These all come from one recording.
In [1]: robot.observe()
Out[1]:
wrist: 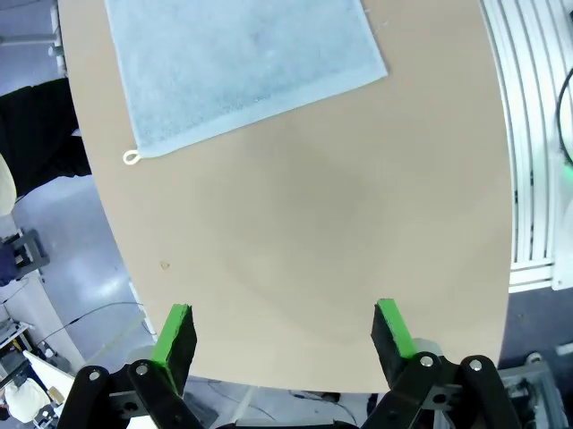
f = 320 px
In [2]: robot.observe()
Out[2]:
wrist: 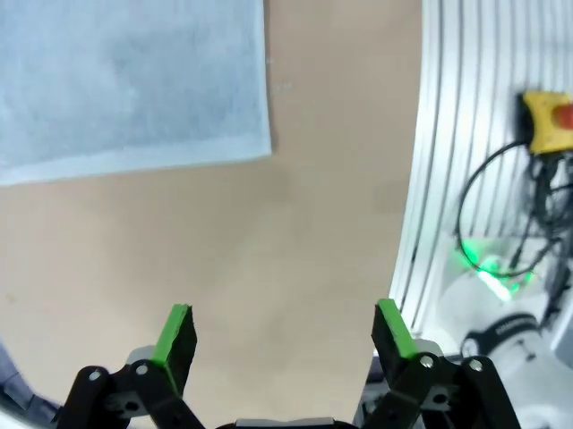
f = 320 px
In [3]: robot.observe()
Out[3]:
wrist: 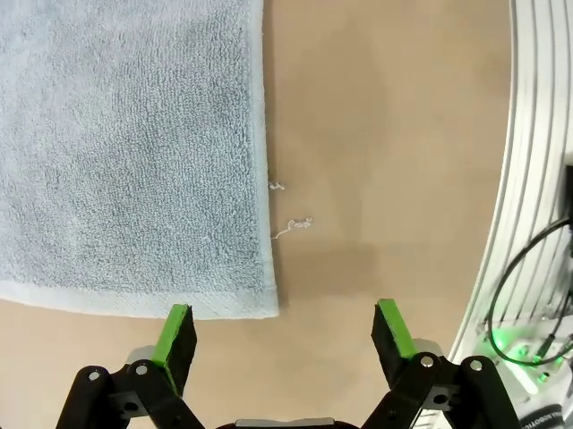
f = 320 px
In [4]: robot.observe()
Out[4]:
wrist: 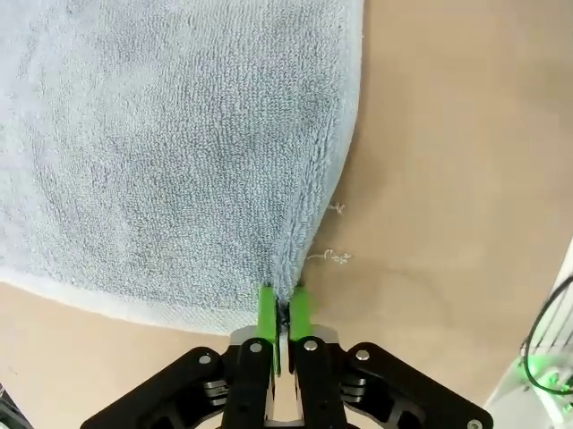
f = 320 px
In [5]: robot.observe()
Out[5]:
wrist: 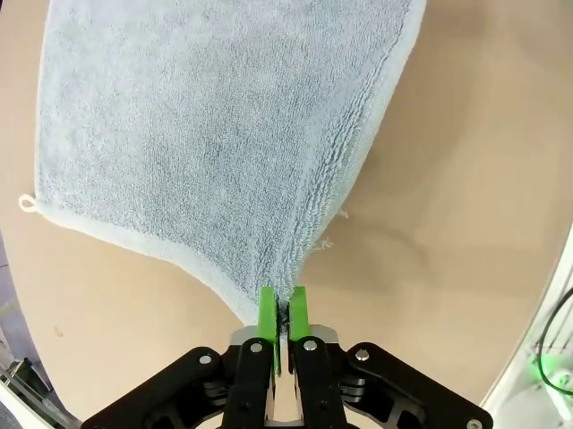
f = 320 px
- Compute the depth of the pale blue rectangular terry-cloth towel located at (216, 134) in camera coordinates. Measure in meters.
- Roughly 0.203 m
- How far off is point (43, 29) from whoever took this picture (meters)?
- Roughly 0.216 m
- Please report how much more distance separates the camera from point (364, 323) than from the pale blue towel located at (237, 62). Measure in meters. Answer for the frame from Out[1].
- Roughly 0.072 m
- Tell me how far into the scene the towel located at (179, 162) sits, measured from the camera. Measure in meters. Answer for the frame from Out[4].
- Roughly 0.138 m
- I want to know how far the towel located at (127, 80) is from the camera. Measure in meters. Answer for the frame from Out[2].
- Roughly 0.231 m
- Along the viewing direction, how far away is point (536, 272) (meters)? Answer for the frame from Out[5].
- Roughly 0.176 m
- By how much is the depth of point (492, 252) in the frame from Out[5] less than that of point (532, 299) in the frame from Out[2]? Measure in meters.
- 0.182 m
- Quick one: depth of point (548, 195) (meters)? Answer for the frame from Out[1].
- Roughly 0.384 m
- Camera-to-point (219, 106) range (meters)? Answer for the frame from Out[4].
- Roughly 0.127 m
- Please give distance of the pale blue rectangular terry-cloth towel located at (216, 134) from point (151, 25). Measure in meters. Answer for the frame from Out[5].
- Roughly 0.100 m
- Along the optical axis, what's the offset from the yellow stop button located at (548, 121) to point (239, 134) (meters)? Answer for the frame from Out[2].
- Roughly -0.050 m
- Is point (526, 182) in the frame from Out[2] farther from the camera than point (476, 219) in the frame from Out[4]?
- Yes
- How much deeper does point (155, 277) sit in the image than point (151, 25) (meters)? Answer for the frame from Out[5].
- Roughly 0.068 m
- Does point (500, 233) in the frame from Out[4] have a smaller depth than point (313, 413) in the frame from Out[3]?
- Yes
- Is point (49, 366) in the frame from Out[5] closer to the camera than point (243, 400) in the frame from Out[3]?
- No
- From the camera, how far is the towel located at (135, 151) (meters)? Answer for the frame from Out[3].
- Roughly 0.148 m
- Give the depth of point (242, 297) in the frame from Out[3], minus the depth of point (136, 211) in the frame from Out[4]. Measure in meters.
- 0.024 m
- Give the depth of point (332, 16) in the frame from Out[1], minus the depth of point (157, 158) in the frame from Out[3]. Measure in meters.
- 0.141 m
